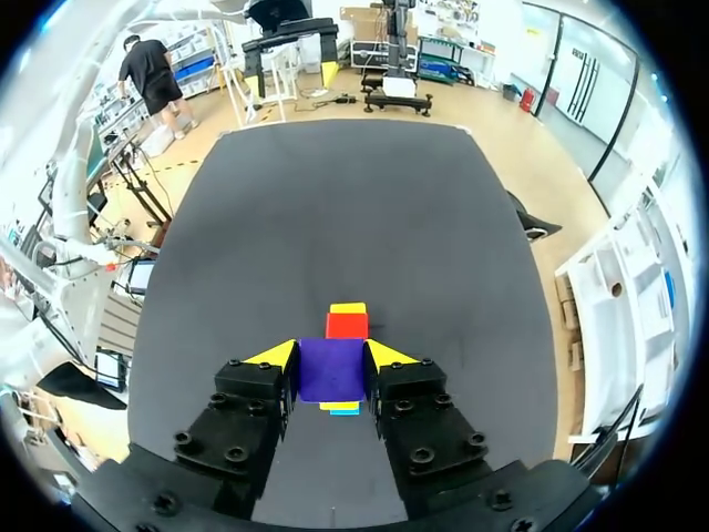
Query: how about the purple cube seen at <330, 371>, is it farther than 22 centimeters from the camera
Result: nope
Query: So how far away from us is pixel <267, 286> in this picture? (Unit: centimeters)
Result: 30.4 centimeters from the camera.
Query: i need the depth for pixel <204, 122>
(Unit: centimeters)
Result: Depth: 228.7 centimeters.
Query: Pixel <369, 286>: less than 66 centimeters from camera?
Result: yep
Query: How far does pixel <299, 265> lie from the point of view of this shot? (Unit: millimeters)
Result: That's 317 millimeters.
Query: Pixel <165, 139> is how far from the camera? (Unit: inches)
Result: 81.3 inches from the camera.
